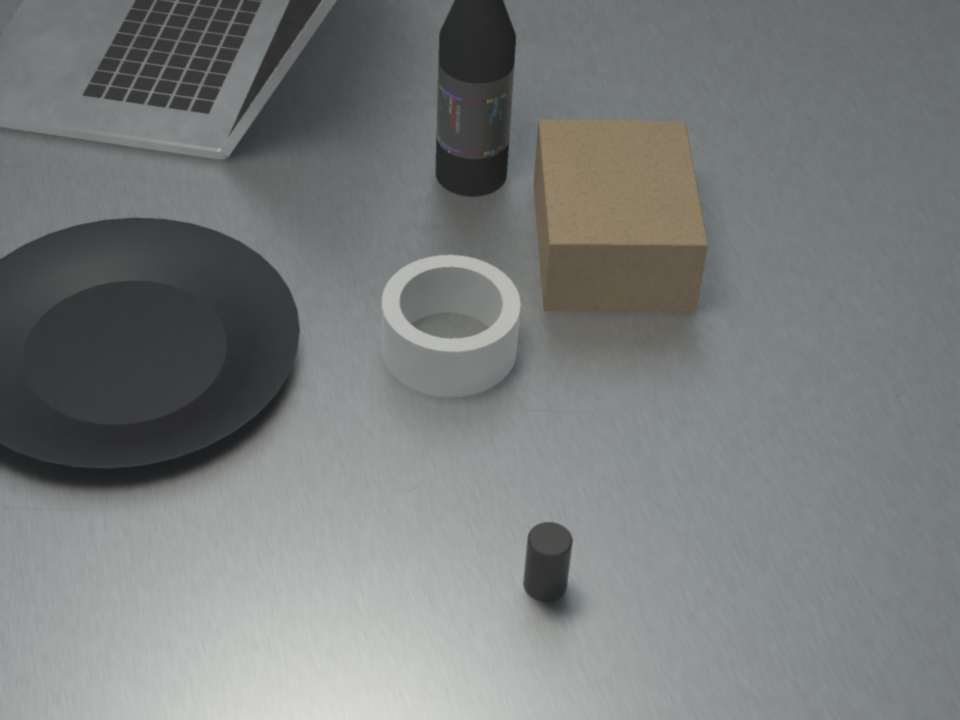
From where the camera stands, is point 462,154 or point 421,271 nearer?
point 421,271

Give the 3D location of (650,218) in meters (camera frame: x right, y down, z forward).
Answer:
(0.129, -0.107, 1.314)

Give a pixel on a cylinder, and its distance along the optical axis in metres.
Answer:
[547,561], 1.116 metres

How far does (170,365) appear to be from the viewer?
1.279m

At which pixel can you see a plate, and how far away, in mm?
(137, 341), 1295 mm

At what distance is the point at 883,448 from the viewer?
1.256 metres

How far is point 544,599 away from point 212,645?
217mm

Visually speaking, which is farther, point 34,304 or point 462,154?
point 462,154

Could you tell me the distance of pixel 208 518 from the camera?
118.6cm

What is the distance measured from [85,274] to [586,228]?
15.19 inches

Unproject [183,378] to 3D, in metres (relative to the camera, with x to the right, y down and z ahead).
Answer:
(-0.216, 0.014, 1.271)

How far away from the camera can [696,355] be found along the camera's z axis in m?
1.314

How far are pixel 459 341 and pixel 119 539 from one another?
27.5 cm

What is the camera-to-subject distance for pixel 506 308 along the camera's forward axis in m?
1.272

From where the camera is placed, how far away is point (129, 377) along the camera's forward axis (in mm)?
1269

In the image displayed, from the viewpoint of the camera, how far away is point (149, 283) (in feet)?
4.392

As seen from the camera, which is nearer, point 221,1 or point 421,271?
point 421,271

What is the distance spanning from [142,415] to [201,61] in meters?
0.410

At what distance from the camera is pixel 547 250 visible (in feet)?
4.295
